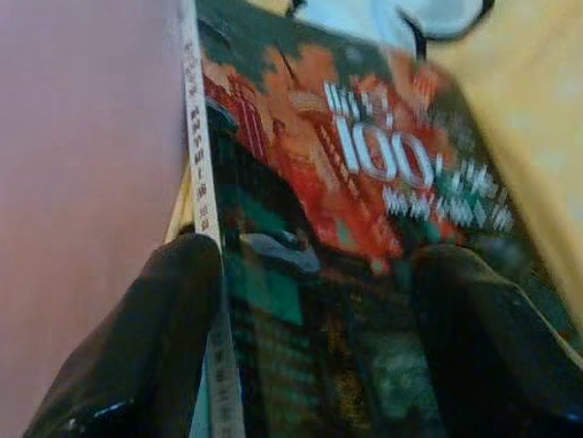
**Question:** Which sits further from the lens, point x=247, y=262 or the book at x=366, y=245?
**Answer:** the book at x=366, y=245

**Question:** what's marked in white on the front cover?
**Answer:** the number 100 and some lettering

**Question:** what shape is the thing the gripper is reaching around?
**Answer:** it's a flat rectangle with straight edges.

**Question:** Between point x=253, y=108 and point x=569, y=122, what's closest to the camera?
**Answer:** point x=253, y=108

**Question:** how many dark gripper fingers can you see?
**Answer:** two of them

